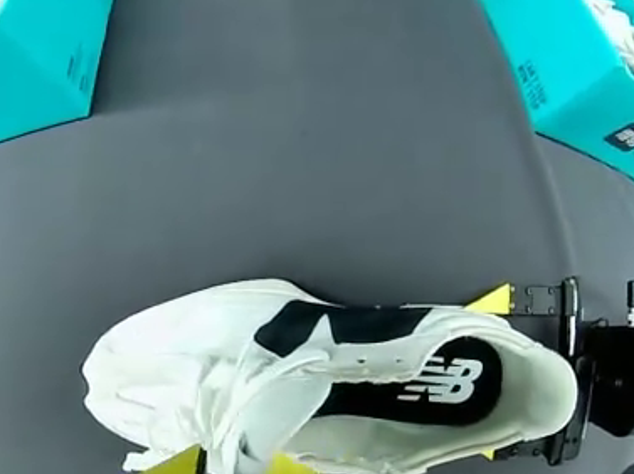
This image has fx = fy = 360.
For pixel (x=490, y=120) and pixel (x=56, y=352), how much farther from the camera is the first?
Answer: 8.7 centimeters.
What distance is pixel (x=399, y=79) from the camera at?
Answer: 28.5 centimeters.
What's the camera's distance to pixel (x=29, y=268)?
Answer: 21.3 centimeters.
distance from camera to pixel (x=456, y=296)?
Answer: 25.7 centimeters.
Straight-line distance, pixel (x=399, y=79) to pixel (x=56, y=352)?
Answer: 35.9 centimeters.
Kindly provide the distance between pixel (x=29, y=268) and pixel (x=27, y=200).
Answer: 5.9 centimeters.
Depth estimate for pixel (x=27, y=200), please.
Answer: 22.3 centimeters.
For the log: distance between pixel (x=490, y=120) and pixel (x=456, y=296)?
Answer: 16.8 centimeters.
